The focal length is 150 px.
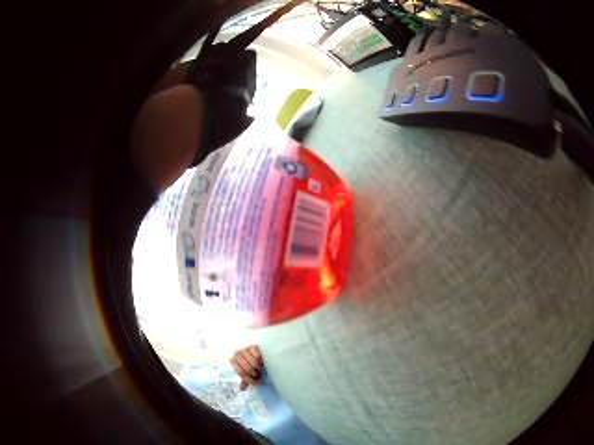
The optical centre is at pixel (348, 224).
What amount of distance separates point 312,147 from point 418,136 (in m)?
0.178

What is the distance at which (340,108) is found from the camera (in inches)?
6.57

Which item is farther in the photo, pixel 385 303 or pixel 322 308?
pixel 322 308

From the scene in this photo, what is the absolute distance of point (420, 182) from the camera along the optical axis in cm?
7.0

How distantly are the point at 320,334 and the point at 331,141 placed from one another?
20.0 centimetres

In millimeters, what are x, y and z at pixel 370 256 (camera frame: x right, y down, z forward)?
(13, 19, 89)

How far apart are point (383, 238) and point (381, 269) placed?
1.8 centimetres

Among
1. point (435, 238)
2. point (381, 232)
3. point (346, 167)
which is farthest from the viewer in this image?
point (346, 167)

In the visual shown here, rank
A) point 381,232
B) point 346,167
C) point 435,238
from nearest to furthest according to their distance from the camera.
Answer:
point 435,238, point 381,232, point 346,167

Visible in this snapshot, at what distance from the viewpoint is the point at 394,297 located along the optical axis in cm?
6.9

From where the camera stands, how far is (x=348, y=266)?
101 mm

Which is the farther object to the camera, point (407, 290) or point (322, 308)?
point (322, 308)

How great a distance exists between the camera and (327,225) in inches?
3.35

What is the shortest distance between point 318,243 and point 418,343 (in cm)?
7.3

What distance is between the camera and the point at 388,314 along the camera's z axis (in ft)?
0.227

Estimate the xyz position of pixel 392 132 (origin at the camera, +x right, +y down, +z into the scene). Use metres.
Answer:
(0.031, -0.063, 0.090)

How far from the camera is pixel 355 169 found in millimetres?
115

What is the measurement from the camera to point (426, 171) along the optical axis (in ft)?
0.225

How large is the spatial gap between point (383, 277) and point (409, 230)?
0.093 ft

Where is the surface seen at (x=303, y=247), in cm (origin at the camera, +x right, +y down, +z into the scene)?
(-2.2, 1.1, 7.2)

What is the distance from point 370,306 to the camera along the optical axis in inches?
3.12

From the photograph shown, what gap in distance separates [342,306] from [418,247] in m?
0.067

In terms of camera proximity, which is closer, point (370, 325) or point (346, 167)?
point (370, 325)
